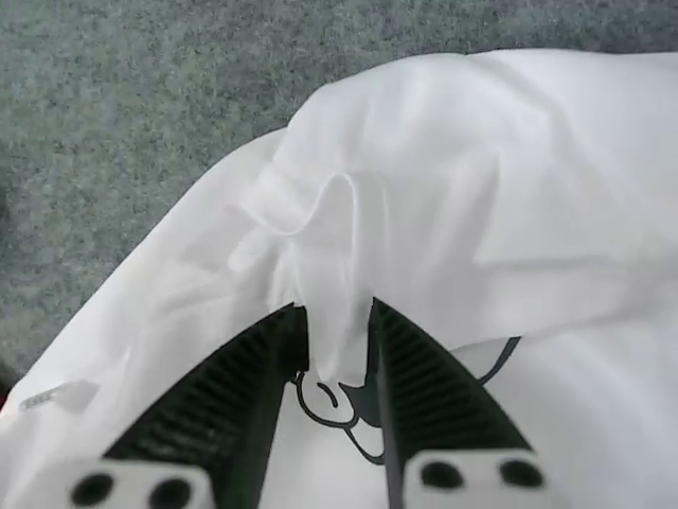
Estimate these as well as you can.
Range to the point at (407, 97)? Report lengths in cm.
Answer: 15.3
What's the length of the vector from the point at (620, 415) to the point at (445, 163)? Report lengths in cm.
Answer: 9.7
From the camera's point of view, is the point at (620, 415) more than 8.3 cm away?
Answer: Yes
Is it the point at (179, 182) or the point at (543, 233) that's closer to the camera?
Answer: point at (543, 233)
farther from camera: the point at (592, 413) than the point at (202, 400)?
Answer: Yes
